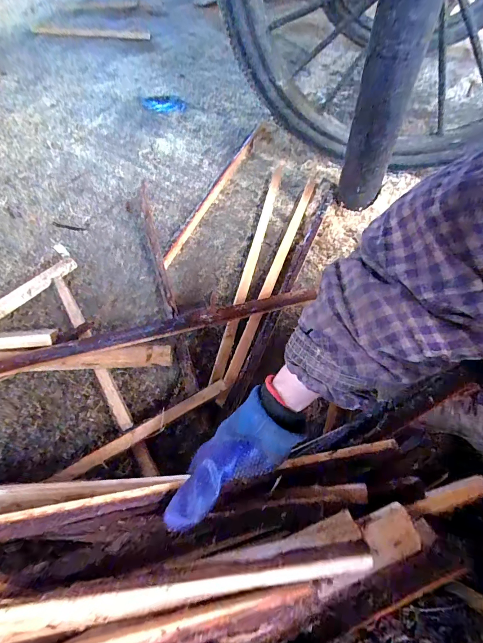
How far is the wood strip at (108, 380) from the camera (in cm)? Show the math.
Edge pixels: (55, 278), (151, 476)
Physical span ≈ 33.5 cm
Span in the image = √((151 − 55)² + (476 − 278)²) = 220 px
Focal length ≈ 340 px
Distance = focal length × physical span ÷ span in the image = 340 × 33.5 ÷ 220 = 51.8 cm
